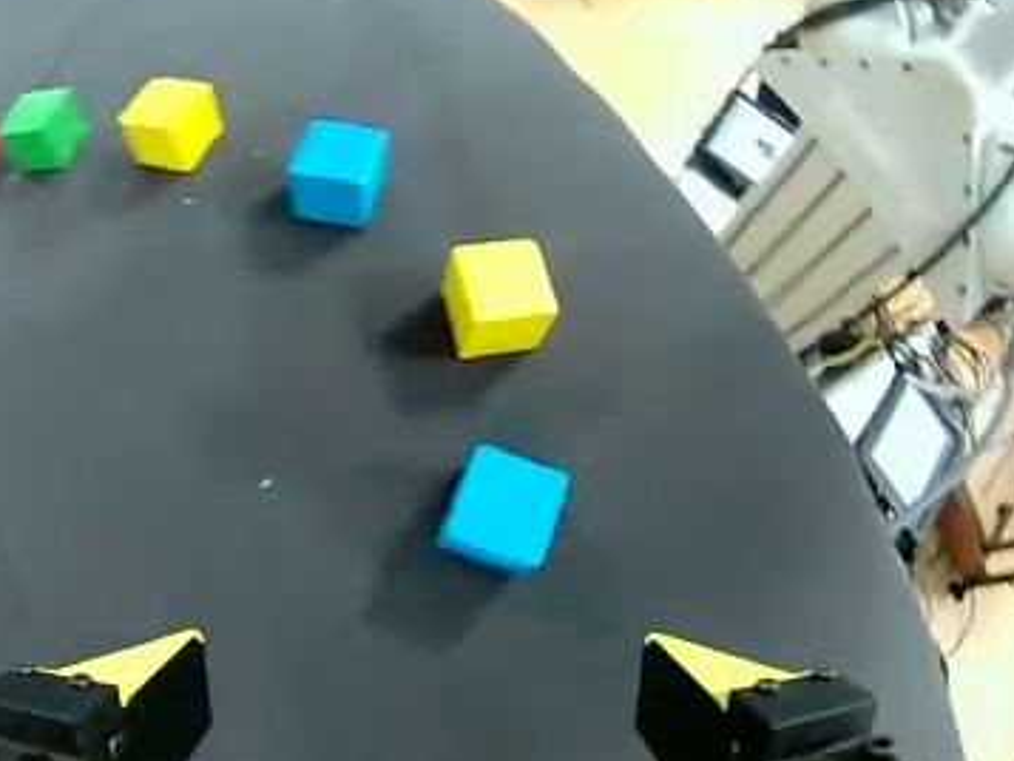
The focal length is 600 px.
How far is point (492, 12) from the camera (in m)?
0.29
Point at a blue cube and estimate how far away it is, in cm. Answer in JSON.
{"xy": [507, 506], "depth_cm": 17.3}
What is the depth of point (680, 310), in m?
0.23
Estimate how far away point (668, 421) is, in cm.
21.8
